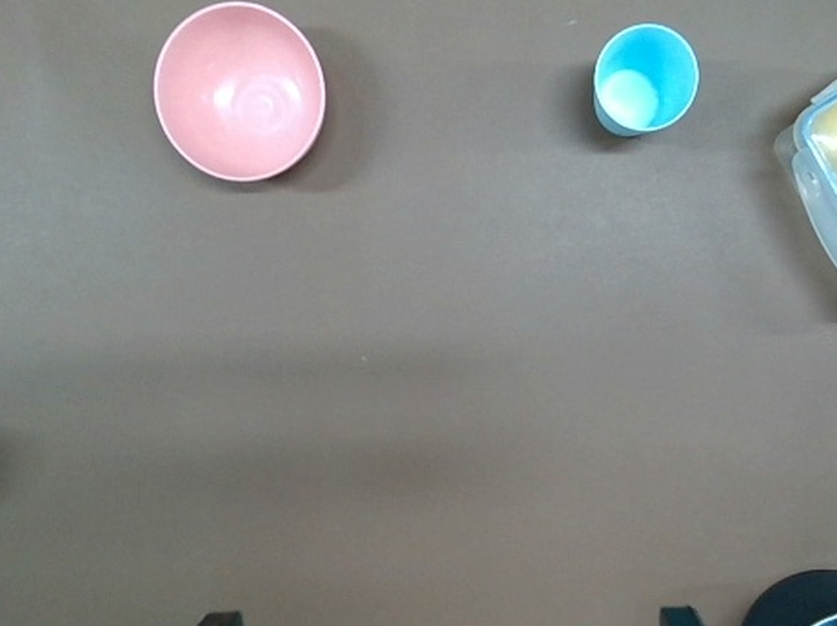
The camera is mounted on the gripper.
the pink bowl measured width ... 131 millimeters
